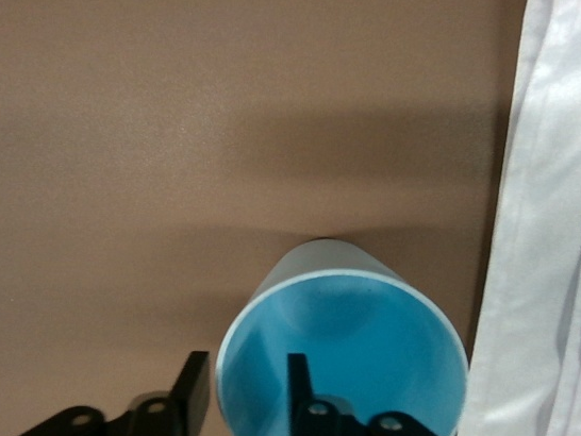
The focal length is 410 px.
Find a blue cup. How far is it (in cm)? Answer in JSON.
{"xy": [381, 347], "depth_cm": 18.3}
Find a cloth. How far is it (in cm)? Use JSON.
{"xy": [535, 423], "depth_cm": 20.9}
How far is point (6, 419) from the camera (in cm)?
23.4
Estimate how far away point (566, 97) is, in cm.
17.4
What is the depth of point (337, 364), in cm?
19.2
